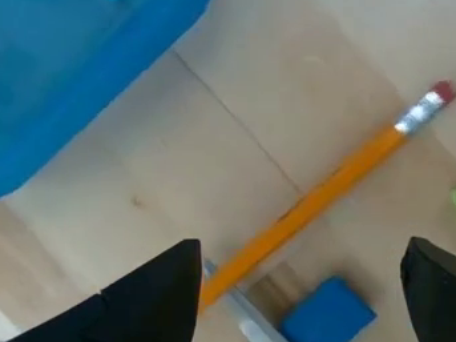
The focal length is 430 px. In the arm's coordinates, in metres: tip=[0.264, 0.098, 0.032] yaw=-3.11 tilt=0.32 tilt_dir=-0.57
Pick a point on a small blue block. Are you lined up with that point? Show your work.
Small blue block: at (325, 322)
Spot straight below the gripper: (323, 220)
Error right in the image ≈ 0.003 m
Error up in the image ≈ -0.034 m
Image right, in the arm's axes = (cos(yaw), sin(yaw)) = (cos(-3.11), sin(-3.11)) = (-1.000, -0.032)
Image up, in the arm's axes = (-sin(yaw), cos(yaw)) = (0.032, -1.000)
Move = error right · image right + error up · image up = 0.003 · (-1.000, -0.032) + (-0.034) · (0.032, -1.000) = (-0.004, 0.034) m
Goal = tip + move = (0.264, 0.098) + (-0.004, 0.034) = (0.260, 0.132) m
Length of the move = √((-0.004)² + 0.034²) = 0.034 m
Lined up (within 0.02 m)? 0.034 ≥ 0.02, so no
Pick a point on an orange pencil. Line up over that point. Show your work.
Orange pencil: at (356, 167)
Spot straight below the gripper: (323, 220)
Error right in the image ≈ 0.011 m
Error up in the image ≈ 0.020 m
Image right, in the arm's axes = (cos(yaw), sin(yaw)) = (cos(-3.11), sin(-3.11)) = (-1.000, -0.032)
Image up, in the arm's axes = (-sin(yaw), cos(yaw)) = (0.032, -1.000)
Move = error right · image right + error up · image up = 0.011 · (-1.000, -0.032) + 0.020 · (0.032, -1.000) = (-0.010, -0.020) m
Goal = tip + move = (0.264, 0.098) + (-0.010, -0.020) = (0.254, 0.078) m
Length of the move = √((-0.010)² + (-0.020)²) = 0.022 m
Lined up before moving (within 0.02 m)? 0.022 ≥ 0.02, so no
